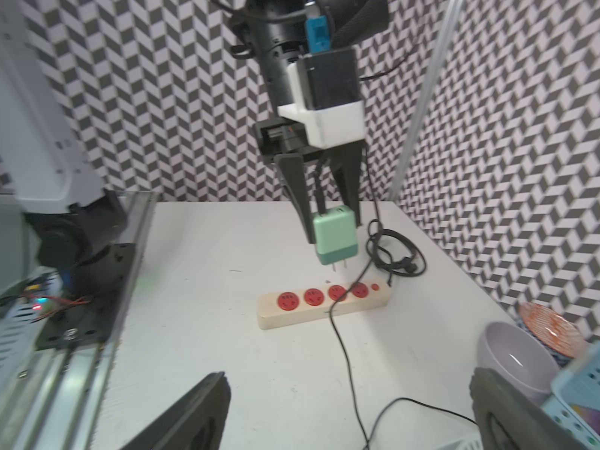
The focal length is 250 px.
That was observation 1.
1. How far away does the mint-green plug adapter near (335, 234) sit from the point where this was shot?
About 20.2 cm
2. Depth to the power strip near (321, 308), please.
About 42.6 cm
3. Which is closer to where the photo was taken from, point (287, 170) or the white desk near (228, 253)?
Point (287, 170)
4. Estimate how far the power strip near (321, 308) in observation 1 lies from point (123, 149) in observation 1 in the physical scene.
About 58.7 cm
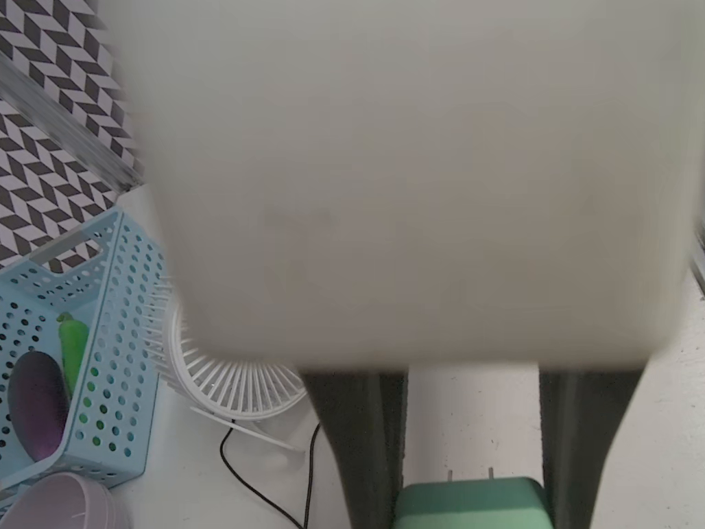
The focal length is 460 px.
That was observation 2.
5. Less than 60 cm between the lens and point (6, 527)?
Yes
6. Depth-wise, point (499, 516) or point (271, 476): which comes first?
Point (499, 516)
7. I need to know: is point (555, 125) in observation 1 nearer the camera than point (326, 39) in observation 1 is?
No
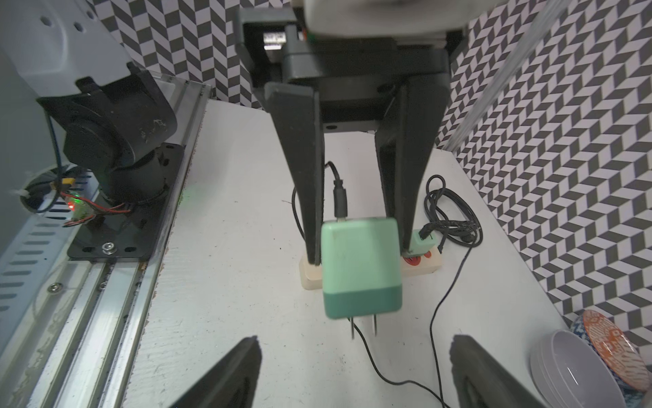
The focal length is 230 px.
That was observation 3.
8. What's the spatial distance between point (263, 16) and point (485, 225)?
About 66.9 cm
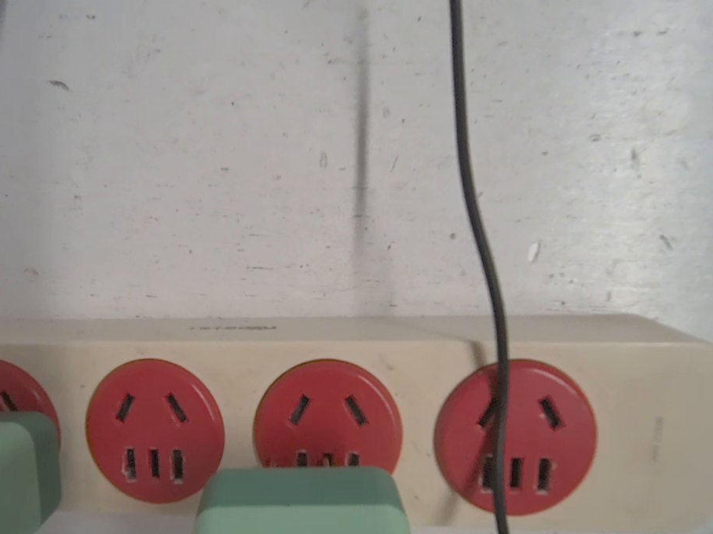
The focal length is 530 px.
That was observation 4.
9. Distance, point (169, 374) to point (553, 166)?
About 11.3 cm
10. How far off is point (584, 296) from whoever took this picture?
About 16.3 cm
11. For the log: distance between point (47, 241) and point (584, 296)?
About 15.7 cm
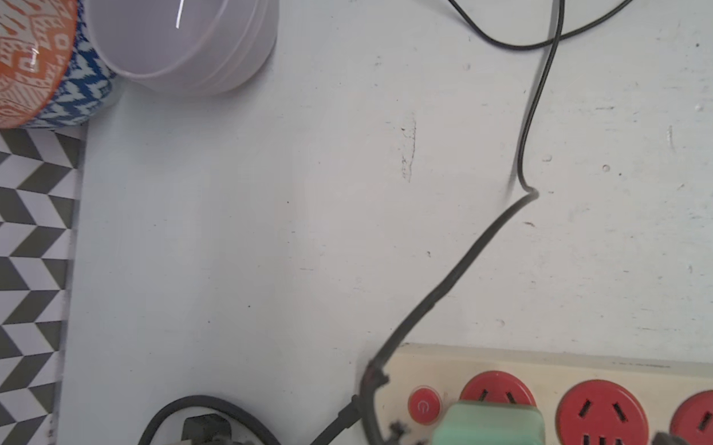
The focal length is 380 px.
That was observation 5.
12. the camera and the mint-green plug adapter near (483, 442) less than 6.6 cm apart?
No
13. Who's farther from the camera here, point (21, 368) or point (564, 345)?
Point (21, 368)
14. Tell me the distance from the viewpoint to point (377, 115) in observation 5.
About 24.1 cm
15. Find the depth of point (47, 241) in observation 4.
About 14.8 cm
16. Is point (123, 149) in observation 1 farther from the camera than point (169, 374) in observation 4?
Yes
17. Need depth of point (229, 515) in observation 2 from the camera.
About 38.5 cm
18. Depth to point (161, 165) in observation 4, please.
About 14.9 cm
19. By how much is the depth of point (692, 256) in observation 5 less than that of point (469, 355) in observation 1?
25.2 cm
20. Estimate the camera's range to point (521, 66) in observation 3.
About 60.7 cm
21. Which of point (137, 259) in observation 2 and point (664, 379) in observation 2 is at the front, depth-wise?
Point (664, 379) in observation 2
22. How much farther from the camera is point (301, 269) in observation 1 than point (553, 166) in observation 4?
37.1 cm
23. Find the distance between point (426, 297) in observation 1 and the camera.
About 51.8 cm
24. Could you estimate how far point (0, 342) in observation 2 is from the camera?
About 59.1 cm
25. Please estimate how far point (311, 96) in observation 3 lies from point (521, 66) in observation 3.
About 79.0 cm
